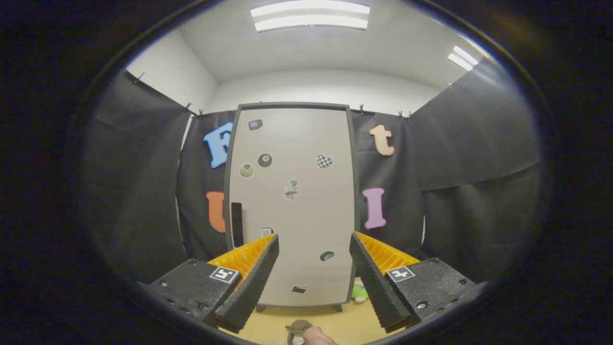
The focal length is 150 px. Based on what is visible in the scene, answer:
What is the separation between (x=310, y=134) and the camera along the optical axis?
43.6 centimetres

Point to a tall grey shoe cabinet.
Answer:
[292,201]

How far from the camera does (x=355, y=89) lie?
1699mm

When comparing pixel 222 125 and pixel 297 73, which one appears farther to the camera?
pixel 297 73

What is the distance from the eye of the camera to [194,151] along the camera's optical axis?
1.13 m

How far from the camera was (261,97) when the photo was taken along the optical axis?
1.72 meters

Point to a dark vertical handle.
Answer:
[237,224]

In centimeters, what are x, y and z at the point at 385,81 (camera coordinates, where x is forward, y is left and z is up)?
(170.1, -112.3, 161.3)

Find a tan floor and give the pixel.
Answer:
(273, 326)

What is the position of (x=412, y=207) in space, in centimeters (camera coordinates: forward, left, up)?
(104.1, -83.1, -31.1)

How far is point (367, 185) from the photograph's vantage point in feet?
3.71

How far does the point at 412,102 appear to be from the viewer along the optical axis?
63.91 inches

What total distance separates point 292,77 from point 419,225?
2.51m

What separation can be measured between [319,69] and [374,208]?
2.23m

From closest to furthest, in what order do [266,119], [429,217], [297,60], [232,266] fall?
[232,266] → [266,119] → [429,217] → [297,60]

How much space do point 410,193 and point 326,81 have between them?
6.164 ft

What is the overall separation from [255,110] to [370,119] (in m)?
1.11

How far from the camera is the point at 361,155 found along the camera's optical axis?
116.8 cm

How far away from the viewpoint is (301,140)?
0.43m

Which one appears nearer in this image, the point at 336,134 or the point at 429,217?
the point at 336,134
